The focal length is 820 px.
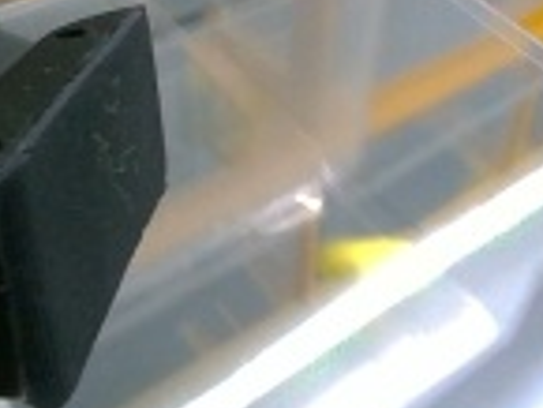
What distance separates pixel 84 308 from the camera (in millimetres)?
97

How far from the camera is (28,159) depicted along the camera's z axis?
0.082 m

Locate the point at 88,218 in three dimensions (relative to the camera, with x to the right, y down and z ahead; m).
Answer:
(-0.021, 0.002, 0.096)

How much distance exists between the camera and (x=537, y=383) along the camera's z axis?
329 mm

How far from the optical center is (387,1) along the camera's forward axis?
196mm

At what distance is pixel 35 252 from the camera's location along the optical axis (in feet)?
0.279

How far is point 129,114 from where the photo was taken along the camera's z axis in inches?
4.19

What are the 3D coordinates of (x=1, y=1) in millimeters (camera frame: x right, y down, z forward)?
(-53, -40, 164)

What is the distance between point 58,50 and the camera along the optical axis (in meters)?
0.100

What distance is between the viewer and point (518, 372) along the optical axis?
332mm

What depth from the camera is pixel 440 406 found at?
32.2cm
